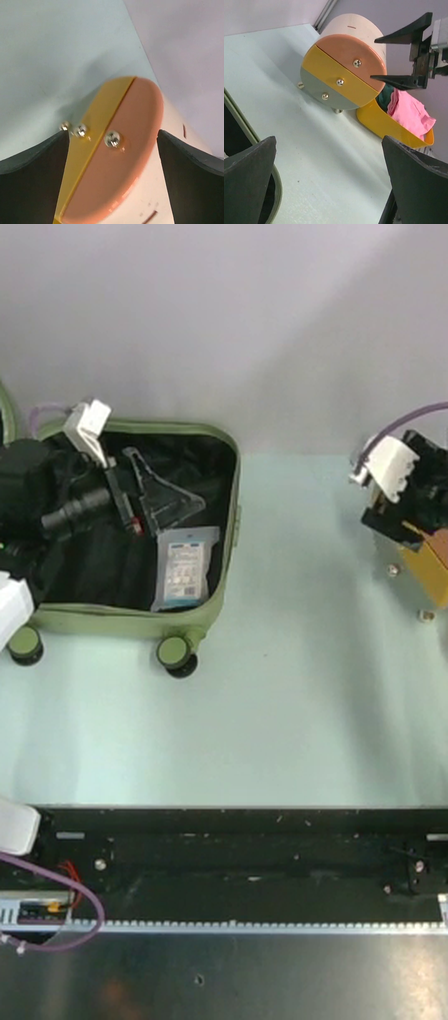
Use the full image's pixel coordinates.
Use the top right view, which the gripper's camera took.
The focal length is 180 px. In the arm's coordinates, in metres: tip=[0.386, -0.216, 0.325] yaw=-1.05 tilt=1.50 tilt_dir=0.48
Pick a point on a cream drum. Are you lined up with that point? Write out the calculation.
Cream drum: pixel (343, 79)
Spot straight below the gripper: (248, 197)
Offset right in the image ≈ 0.151 m
Offset up in the image ≈ 0.291 m
Image right, in the arm's axes = (cos(yaw), sin(yaw)) = (cos(-1.05), sin(-1.05)) = (0.498, -0.867)
Image up, in the arm's axes = (-sin(yaw), cos(yaw)) = (0.867, 0.498)
Move = offset right × image right + offset up × image up = 0.151 × (0.498, -0.867) + 0.291 × (0.867, 0.498) = (0.327, 0.014) m
Goal = tip + move = (0.386, -0.216) + (0.327, 0.014) = (0.713, -0.202) m
Length of the move = √(0.327² + 0.014²) = 0.327 m
Lined up (within 0.02 m)? 0.327 ≥ 0.02, so no
